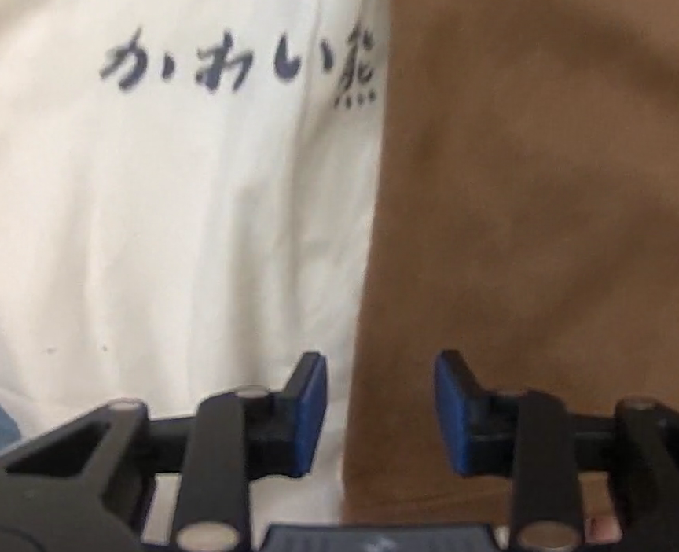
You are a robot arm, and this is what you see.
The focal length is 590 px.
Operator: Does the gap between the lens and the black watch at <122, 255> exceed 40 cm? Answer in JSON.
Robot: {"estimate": null}
